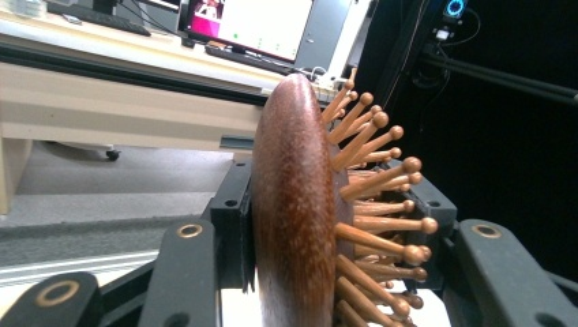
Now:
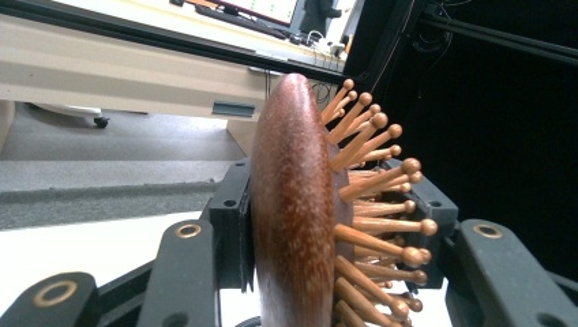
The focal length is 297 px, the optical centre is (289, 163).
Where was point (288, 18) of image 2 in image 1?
[292, 55]
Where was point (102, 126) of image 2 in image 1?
[114, 158]
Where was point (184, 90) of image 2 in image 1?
[194, 126]
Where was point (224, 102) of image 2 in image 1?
[231, 137]
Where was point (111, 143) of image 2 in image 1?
[121, 176]
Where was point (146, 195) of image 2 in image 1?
[154, 228]
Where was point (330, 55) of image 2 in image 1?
[333, 89]
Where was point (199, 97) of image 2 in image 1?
[208, 132]
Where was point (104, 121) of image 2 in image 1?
[115, 154]
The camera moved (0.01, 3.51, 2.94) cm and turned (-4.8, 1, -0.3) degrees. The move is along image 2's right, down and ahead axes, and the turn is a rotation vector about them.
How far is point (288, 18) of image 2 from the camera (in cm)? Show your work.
Same point in image 1: (292, 55)
Lens distortion: small
Without the rotation = (292, 55) rotated by (4.8, -1, 0.3) degrees = (287, 26)
Shift in y = 26 - 18 = 8 px, too small to triangulate
Estimated depth ≈ 160.4 cm
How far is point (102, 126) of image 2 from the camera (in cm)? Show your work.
Same point in image 1: (114, 158)
Lens distortion: small
Without the rotation = (114, 158) rotated by (4.8, -1, 0.3) degrees = (106, 132)
Shift in y = 132 - 126 = 6 px, too small to triangulate
Estimated depth ≈ 164.0 cm
